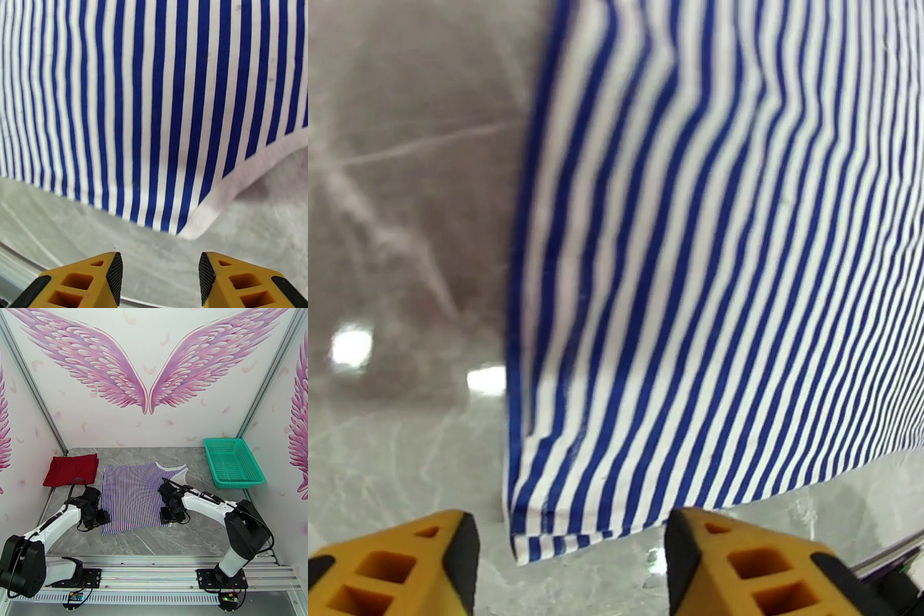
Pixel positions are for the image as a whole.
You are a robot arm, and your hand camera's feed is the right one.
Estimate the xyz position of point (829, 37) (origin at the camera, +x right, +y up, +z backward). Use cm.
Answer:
(7.7, 9.3, -10.7)

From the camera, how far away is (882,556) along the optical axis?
1.071ft

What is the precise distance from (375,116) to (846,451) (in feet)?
0.78

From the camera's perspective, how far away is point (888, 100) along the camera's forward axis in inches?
4.87

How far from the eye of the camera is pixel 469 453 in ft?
0.38

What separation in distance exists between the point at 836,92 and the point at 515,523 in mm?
184

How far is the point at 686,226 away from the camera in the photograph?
0.374 feet

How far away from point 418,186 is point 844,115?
13.6 centimetres

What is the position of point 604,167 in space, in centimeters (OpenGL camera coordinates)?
(-0.2, 3.5, -10.1)

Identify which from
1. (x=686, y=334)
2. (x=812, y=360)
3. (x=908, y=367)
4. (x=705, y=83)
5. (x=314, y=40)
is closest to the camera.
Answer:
(x=314, y=40)

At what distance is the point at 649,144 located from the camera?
0.338 ft

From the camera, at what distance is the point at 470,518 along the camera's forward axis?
8.3 cm

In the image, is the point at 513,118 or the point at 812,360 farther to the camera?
the point at 812,360

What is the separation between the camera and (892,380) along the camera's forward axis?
181 millimetres

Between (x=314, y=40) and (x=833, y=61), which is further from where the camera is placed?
(x=833, y=61)

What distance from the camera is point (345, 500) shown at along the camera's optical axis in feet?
0.36

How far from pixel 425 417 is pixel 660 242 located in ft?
0.27
